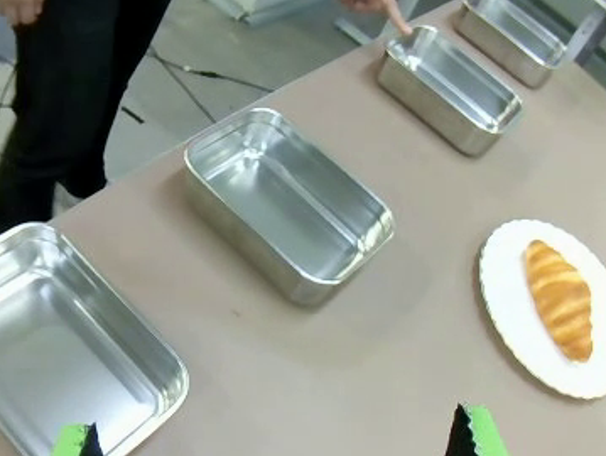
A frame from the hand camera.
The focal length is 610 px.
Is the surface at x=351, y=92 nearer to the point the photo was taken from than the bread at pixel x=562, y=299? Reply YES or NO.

NO

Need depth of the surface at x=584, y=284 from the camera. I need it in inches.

About 24.8 in from the camera.

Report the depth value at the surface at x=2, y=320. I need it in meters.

Approximately 0.434 m.

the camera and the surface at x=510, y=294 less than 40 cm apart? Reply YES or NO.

NO

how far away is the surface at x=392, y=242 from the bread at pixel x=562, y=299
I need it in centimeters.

I get 19.9 cm.

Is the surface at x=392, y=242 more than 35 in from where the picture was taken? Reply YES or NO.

NO

